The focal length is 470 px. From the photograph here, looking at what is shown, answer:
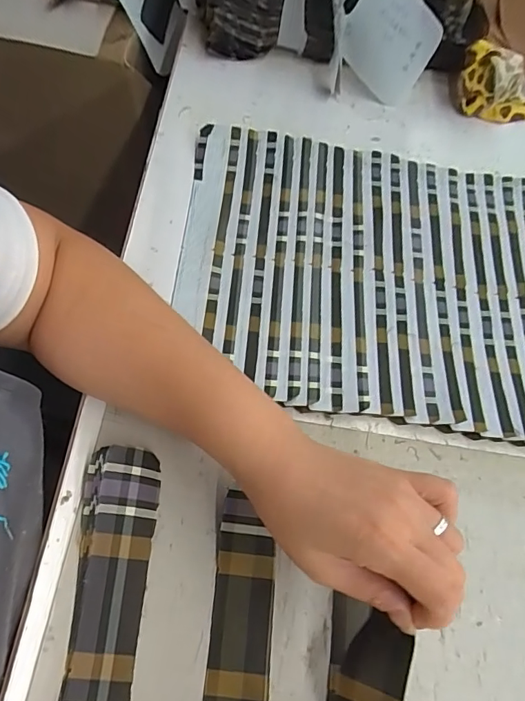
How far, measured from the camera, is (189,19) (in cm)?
54.5

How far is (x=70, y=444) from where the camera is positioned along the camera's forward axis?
0.30m

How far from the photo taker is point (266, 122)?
1.512ft

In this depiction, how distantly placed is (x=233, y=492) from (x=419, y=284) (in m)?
0.23

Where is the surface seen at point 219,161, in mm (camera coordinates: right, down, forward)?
(-39, -158, 441)

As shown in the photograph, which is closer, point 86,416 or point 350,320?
point 86,416

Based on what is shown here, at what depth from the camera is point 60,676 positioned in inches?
9.32

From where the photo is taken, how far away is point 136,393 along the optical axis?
28.2 cm

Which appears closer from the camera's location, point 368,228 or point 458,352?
point 458,352

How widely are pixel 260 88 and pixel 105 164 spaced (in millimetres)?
222

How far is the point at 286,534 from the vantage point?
23.5cm

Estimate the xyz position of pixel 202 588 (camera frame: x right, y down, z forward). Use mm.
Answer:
(-38, 148, 273)

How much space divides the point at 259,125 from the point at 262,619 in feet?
1.34

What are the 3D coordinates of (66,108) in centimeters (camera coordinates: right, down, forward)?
(-22.4, -26.7, 57.8)

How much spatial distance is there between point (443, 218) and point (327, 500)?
0.31 meters

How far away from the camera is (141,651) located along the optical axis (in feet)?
0.82

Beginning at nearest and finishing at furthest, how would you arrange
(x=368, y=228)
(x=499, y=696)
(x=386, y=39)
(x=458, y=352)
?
(x=499, y=696), (x=458, y=352), (x=368, y=228), (x=386, y=39)

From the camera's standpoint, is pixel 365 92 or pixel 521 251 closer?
pixel 521 251

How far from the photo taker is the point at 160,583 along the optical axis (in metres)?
0.27

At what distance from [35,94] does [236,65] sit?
0.24 m

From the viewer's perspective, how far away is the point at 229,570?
27.8cm

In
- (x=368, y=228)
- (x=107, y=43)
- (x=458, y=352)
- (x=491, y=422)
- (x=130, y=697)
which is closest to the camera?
(x=130, y=697)

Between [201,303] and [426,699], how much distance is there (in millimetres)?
305
